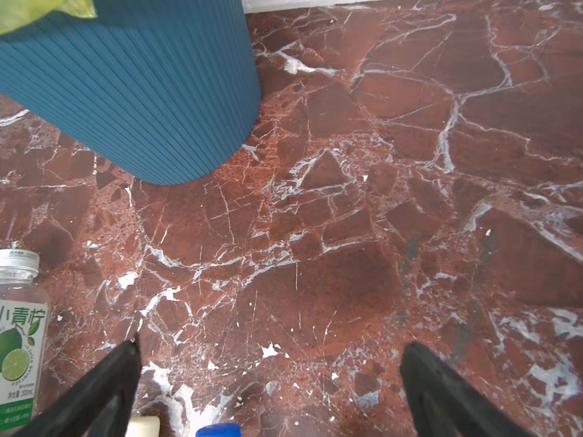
[INFO] L/R of the bin located at (126, 83) w.r.t. gripper: left
[INFO] camera-to-bin located at (126, 83) distance (centimeters): 17.8
[INFO] Own-frame vertical fingertip shift toward the bin located at (126, 83): up
